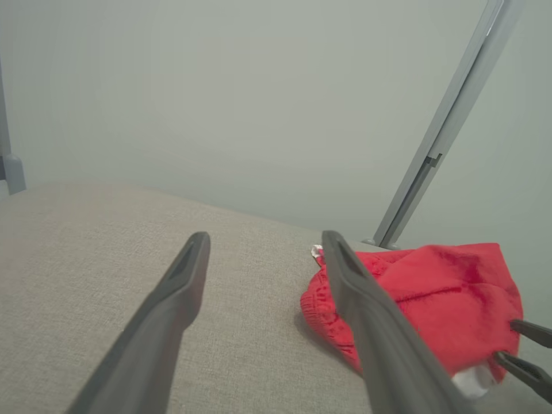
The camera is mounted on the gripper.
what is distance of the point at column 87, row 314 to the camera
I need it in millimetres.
213 millimeters.

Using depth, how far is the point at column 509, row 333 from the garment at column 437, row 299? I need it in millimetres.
55 millimeters.

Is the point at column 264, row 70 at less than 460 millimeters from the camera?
Nope.

